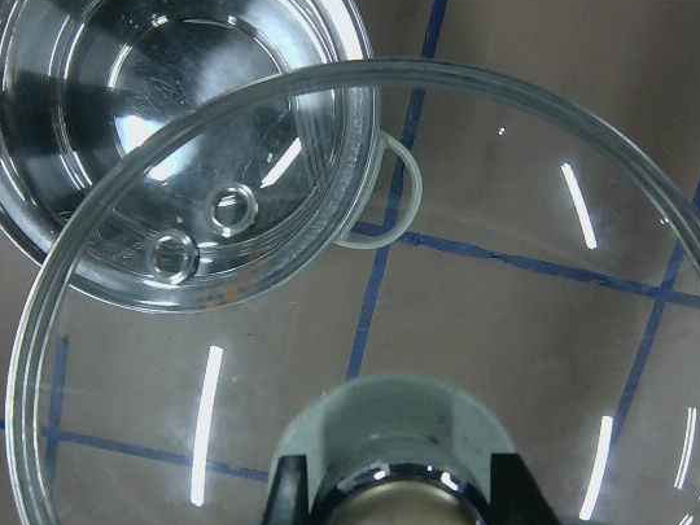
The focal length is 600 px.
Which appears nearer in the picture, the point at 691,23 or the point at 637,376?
the point at 691,23

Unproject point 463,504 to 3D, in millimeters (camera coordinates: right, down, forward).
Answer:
(26, 56, 138)

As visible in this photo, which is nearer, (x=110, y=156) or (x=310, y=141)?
(x=310, y=141)

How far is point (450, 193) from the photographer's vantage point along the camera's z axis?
1.562 feet

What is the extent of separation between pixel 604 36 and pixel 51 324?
0.425 m

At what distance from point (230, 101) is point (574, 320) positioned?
0.379m

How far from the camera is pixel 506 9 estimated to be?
44.4 centimetres

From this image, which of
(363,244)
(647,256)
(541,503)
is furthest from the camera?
(647,256)

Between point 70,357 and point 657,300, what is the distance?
49.6cm

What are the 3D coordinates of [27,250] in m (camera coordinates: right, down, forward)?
(-0.198, -0.007, 0.370)

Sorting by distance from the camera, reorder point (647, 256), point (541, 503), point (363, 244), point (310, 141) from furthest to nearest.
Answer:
point (647, 256), point (363, 244), point (310, 141), point (541, 503)

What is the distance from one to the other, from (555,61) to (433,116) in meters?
0.100

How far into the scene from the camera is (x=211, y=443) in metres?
0.527

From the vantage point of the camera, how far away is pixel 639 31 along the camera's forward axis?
17.59 inches

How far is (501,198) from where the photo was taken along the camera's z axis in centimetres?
47.7

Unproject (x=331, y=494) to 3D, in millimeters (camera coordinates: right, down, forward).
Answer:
(-4, 55, 140)

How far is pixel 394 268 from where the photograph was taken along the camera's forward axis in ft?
1.609

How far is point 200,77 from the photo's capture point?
425 mm

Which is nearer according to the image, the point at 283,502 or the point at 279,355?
the point at 283,502

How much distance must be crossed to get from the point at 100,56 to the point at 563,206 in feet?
1.178

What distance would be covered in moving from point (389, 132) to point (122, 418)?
333mm

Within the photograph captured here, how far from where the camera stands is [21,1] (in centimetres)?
34.2

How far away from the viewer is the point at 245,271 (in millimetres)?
367
